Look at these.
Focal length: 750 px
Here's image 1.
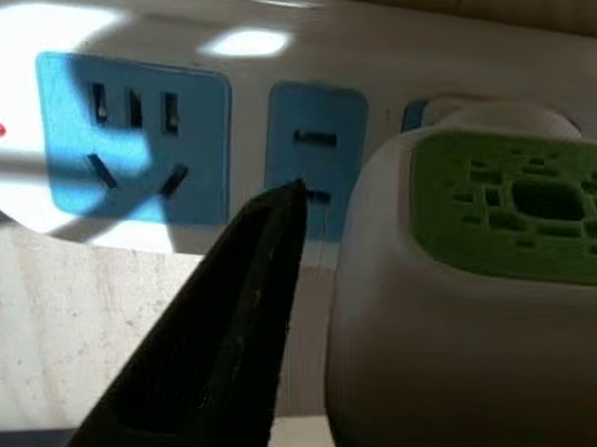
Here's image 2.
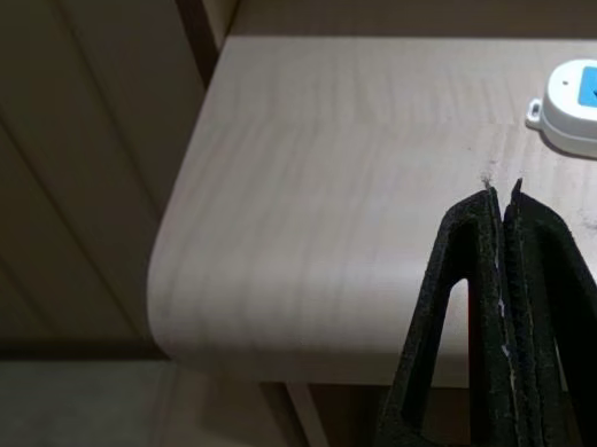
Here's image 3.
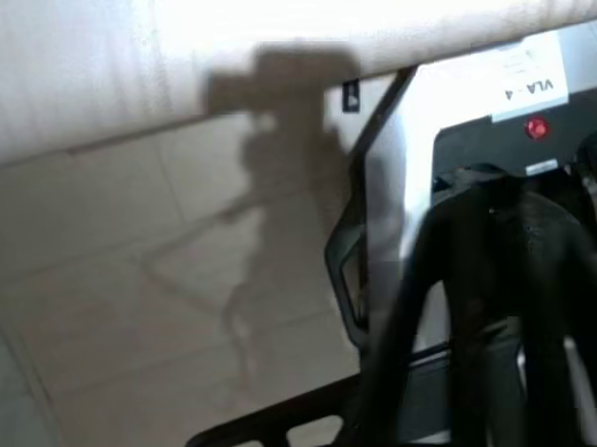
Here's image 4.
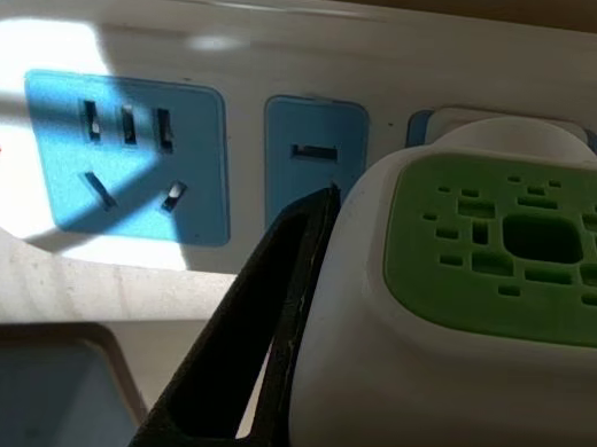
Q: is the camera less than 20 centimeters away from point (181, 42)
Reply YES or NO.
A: YES
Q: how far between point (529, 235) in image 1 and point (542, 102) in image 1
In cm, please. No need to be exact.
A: 6
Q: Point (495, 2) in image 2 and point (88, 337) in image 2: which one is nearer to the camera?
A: point (495, 2) in image 2
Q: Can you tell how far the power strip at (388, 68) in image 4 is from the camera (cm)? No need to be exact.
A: 13
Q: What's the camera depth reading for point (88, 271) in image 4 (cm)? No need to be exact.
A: 22
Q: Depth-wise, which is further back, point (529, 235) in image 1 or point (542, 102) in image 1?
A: point (542, 102) in image 1
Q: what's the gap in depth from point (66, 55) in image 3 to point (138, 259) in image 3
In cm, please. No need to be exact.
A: 81
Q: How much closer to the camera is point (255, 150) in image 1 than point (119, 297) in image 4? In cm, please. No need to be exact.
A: 8
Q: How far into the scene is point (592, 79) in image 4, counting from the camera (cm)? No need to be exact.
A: 13
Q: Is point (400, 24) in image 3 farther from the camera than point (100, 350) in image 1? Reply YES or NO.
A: YES
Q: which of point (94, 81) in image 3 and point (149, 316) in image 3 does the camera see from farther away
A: point (149, 316) in image 3
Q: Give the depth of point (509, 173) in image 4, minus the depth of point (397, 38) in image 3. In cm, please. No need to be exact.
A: -29
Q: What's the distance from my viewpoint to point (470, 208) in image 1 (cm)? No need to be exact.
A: 9
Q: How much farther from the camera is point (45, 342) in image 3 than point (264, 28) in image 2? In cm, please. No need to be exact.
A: 76
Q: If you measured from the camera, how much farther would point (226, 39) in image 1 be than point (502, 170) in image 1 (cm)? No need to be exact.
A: 4
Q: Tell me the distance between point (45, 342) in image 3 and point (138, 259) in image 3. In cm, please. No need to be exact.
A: 20
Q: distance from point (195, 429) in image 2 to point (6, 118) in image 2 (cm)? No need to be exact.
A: 54
